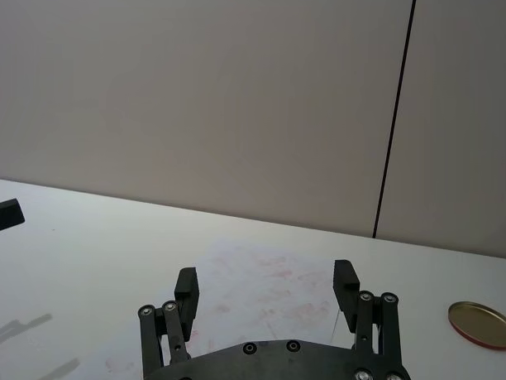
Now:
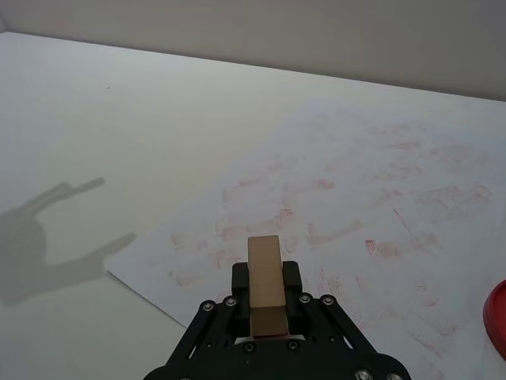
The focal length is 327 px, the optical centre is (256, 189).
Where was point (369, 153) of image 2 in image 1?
[256, 281]
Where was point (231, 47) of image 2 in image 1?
[160, 194]
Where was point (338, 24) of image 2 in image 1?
[238, 183]
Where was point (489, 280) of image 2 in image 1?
hidden
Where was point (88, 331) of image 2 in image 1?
out of view
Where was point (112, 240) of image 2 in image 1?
[58, 367]
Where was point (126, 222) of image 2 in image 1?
[70, 351]
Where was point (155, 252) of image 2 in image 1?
[94, 374]
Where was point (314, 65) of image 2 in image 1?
[224, 209]
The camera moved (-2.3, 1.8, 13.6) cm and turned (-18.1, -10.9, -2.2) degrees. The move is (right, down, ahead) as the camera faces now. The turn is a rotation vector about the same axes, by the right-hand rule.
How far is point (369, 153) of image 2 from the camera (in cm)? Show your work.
In image 1: (256, 281)
Lens distortion: small
Corrected for the turn = (256, 281) rotated by (18.1, 10.9, 2.2) degrees = (317, 177)
Shift in x = 317 - 369 = -52 px
Pixels from centre = 317 - 256 = 61 px
Depth = (focal length * move right - pixels from centre * move ahead) / shift = (327 * (-2.3) - 61 * 13.6) / (-52) = (-752.1 - 829.6) / (-52) = -1581.7 / (-52) = 30.4 cm
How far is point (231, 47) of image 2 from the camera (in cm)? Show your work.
In image 1: (160, 194)
Lens distortion: small
Corrected for the turn = (160, 194) rotated by (18.1, 10.9, 2.2) degrees = (224, 87)
Shift in y = 87 - 47 = 40 px
Pixels from centre = 87 - 189 = -102 px
Depth = (focal length * move down - pixels from centre * move ahead) / shift = (327 * 1.8 - (-102) * 13.6) / 40 = (588.6 - (-1387.2)) / 40 = 1975.8 / 40 = 49.4 cm
